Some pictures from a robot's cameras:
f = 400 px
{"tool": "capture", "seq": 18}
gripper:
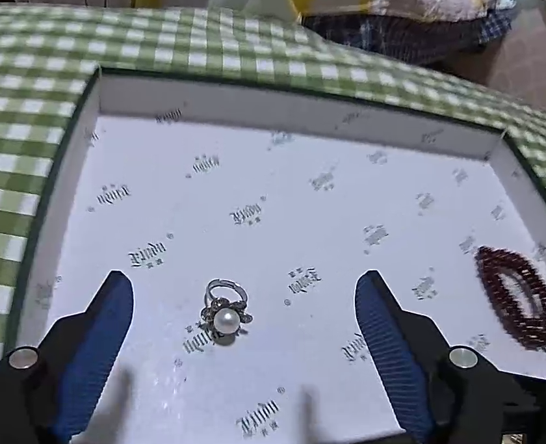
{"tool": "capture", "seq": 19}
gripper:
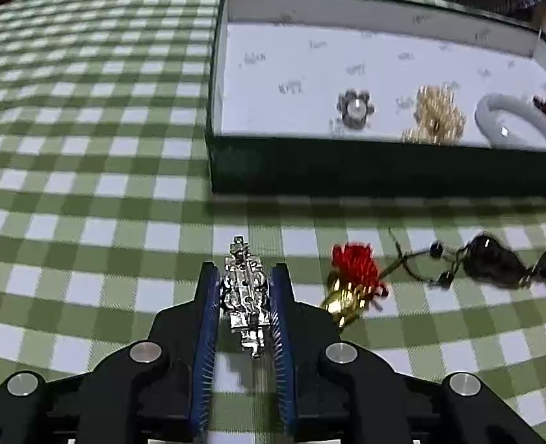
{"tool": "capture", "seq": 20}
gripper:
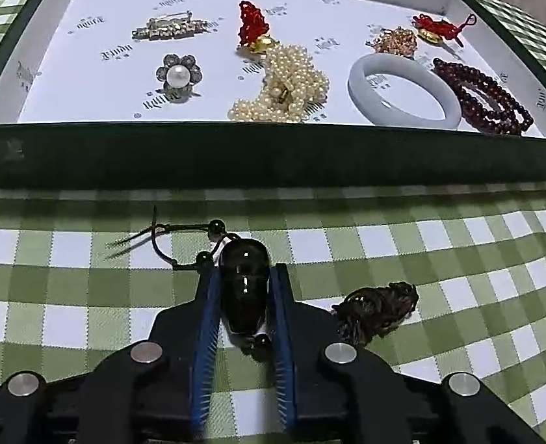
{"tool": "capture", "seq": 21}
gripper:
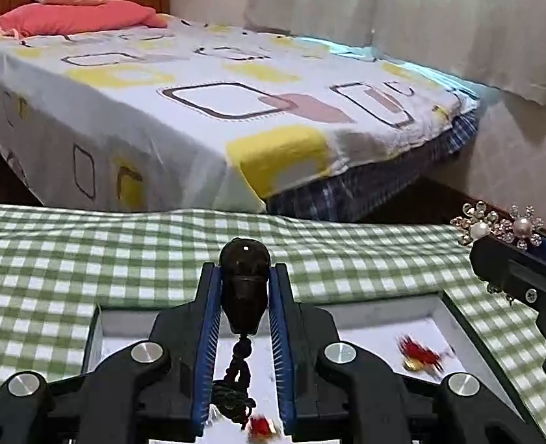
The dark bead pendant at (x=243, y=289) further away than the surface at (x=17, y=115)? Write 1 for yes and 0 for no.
0
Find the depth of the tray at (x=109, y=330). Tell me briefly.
It's 31.4 cm away.
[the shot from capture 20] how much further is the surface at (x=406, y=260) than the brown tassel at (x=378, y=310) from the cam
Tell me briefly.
2.2 cm behind.
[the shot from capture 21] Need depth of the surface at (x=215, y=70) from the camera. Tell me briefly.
I'd say 99.2 cm.
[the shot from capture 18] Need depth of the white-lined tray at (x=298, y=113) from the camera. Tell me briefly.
Maybe 26.4 cm.
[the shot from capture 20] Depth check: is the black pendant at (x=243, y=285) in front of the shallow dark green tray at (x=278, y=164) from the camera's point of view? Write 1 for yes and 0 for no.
1
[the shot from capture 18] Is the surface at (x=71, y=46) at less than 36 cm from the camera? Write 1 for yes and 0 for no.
1
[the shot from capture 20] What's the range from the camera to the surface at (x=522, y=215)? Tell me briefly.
18.4 cm, roughly.
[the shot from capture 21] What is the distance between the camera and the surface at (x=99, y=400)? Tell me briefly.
It's about 6.5 cm away.
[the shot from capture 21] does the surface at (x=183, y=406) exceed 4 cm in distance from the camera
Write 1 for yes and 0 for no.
1
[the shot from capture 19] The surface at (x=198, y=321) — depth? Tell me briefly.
I'd say 8.7 cm.
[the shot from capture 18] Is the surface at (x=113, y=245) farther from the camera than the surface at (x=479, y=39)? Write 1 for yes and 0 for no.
0
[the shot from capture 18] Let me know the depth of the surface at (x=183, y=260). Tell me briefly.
About 18.9 cm.
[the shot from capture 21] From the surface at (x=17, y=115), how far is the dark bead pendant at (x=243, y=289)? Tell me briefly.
~120.8 cm
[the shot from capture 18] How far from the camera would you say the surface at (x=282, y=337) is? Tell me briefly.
Depth: 17.6 cm.
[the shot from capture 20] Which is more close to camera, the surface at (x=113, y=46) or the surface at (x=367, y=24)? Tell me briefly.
The surface at (x=113, y=46) is in front.
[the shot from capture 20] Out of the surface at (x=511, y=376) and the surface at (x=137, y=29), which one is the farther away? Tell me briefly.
The farther one is the surface at (x=137, y=29).
